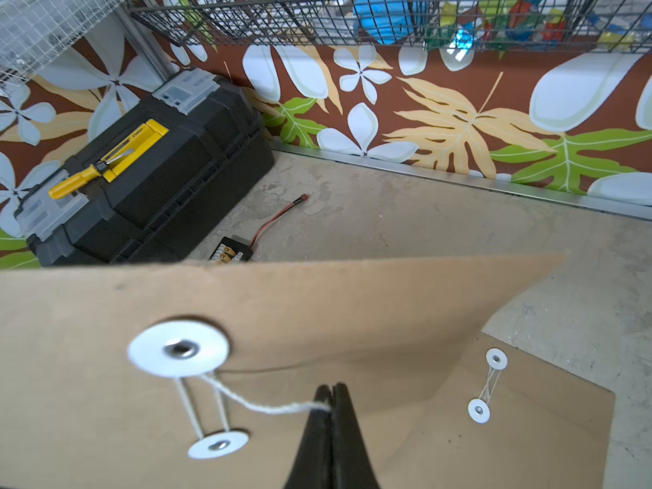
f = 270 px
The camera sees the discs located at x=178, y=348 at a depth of 7.5 cm.
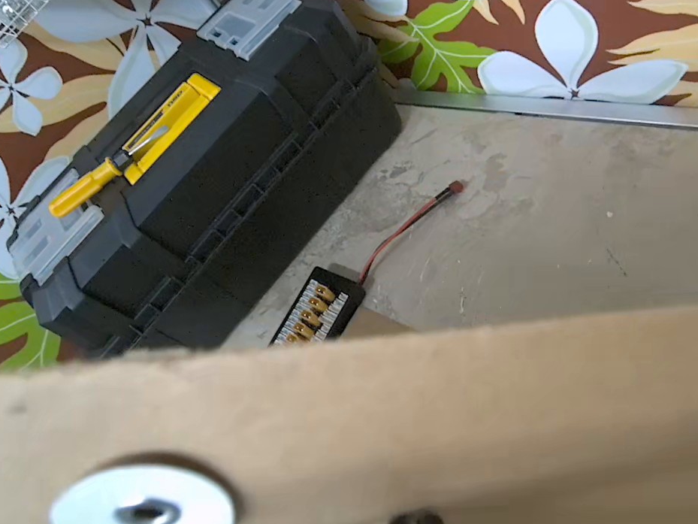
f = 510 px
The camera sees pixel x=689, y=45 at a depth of 41.2 cm.
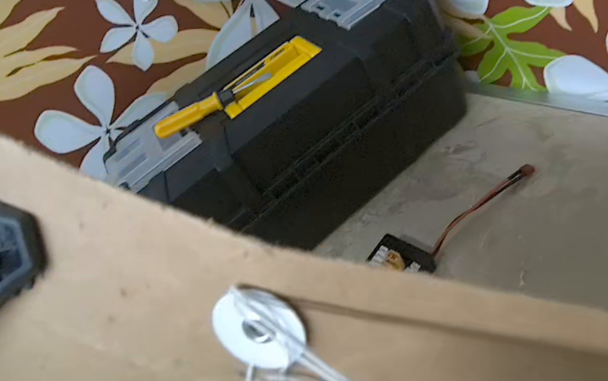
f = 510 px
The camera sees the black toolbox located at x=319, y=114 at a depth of 54.5 cm.
